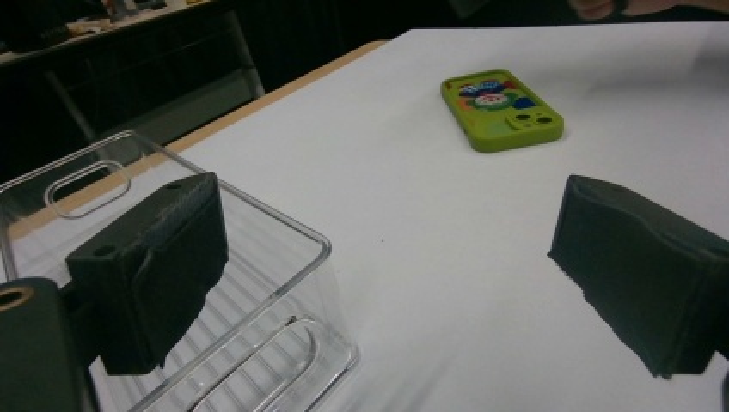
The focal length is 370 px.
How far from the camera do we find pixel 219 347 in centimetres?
11.4

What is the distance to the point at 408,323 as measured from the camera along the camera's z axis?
0.194 meters

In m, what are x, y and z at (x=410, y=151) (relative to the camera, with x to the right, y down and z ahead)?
(0.041, -0.049, 0.334)

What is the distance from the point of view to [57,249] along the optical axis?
297 millimetres

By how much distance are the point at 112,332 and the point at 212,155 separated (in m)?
0.375

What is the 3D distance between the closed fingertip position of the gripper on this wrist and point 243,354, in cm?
7.1

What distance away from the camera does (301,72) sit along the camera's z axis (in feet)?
8.405

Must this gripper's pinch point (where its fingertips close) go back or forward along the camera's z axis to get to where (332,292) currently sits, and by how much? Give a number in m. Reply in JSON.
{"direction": "forward", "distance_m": 0.039}

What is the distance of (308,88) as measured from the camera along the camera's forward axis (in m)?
0.533

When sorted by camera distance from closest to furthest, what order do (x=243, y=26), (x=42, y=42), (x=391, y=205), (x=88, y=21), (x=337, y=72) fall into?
(x=391, y=205) < (x=337, y=72) < (x=42, y=42) < (x=88, y=21) < (x=243, y=26)

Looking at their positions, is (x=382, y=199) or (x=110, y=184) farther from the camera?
(x=110, y=184)

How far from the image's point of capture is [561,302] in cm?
18.6

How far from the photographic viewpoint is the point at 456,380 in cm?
16.6

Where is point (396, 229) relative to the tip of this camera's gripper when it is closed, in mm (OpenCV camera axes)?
(12, 14, 143)

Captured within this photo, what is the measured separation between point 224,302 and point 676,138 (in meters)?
0.341

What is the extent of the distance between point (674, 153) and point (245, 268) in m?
0.311

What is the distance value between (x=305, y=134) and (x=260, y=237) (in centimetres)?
23.1

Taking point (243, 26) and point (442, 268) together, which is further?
point (243, 26)

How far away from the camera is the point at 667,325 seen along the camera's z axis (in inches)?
2.51

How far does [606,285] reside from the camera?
0.077m

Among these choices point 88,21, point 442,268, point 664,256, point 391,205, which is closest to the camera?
point 664,256

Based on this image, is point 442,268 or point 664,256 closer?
point 664,256

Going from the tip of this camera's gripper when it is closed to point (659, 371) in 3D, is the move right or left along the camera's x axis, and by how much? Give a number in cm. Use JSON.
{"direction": "right", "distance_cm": 4.3}

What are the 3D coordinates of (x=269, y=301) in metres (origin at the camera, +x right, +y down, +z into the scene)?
(-0.033, 0.032, 0.127)

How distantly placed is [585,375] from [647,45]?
437 mm

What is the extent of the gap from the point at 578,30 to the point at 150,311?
613 mm

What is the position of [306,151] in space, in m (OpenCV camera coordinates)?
(-0.057, -0.054, 0.373)
